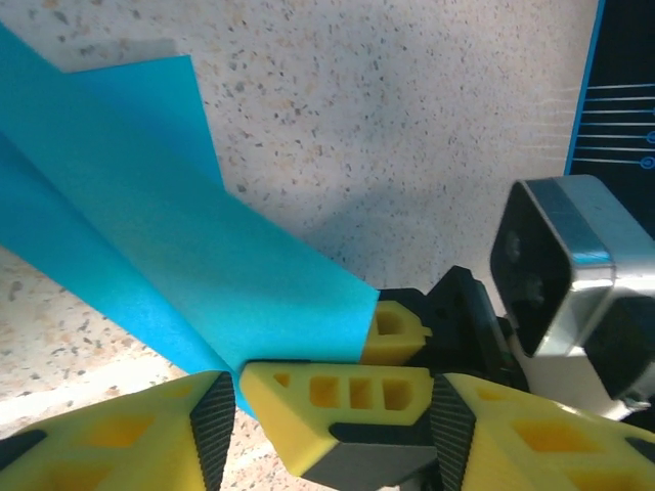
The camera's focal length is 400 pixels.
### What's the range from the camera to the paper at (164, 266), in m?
0.113 metres

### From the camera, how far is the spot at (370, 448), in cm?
11.6 centimetres

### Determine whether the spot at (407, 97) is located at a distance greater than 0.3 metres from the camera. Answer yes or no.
No

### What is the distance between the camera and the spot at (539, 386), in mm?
134 millimetres

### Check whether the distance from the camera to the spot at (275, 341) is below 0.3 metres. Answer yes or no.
Yes

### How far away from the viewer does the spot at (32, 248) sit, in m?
0.099 metres

